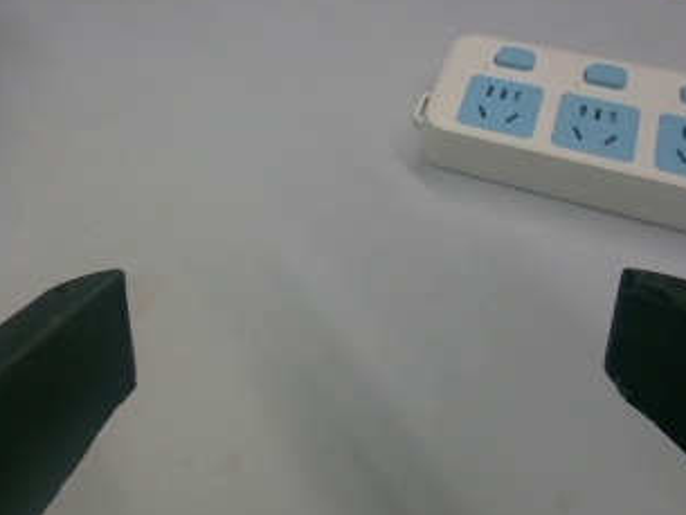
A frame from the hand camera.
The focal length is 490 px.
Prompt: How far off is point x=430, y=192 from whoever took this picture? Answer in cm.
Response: roughly 24.2 cm

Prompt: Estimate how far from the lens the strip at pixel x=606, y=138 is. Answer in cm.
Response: roughly 21.8 cm

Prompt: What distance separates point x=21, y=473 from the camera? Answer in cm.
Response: roughly 6.2 cm

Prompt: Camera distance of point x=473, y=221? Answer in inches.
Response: roughly 9.1 in

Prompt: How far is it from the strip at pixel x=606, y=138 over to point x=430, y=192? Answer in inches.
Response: roughly 3.1 in

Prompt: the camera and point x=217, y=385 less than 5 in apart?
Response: no

